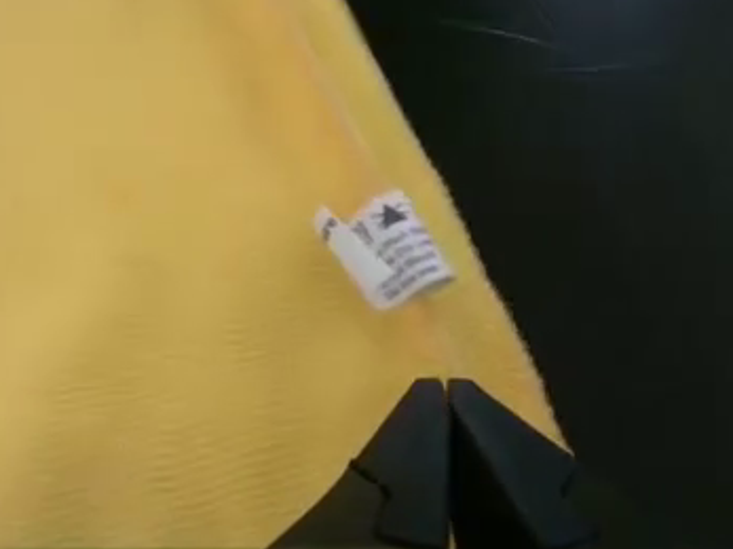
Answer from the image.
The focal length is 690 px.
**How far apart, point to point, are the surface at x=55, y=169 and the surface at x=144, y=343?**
4.7 centimetres

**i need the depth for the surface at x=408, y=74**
17.4 centimetres

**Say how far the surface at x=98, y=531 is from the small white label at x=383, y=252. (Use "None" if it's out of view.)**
7.3 centimetres

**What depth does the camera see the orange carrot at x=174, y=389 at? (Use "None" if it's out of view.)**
None

